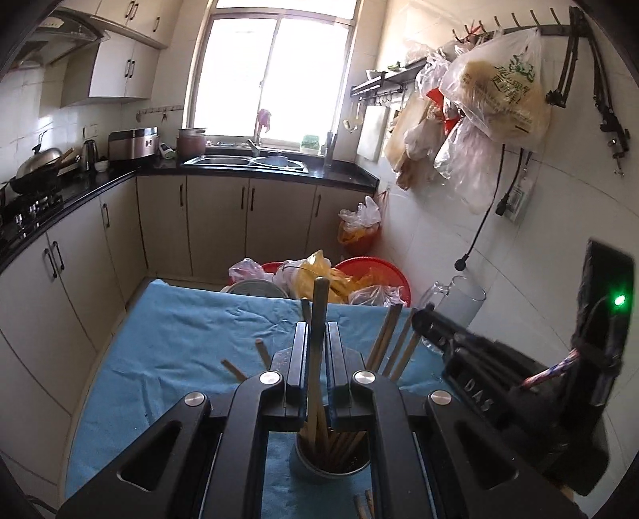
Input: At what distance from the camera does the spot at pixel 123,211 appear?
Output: Estimated at 102.4 centimeters.
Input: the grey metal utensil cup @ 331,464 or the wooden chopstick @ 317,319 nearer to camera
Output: The closer one is the wooden chopstick.
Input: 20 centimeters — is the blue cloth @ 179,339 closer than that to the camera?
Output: nope
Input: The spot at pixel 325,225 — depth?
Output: Roughly 142.2 centimeters.
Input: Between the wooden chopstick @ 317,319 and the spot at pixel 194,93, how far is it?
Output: ~206.4 centimeters
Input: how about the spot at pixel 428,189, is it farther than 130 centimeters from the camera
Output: nope
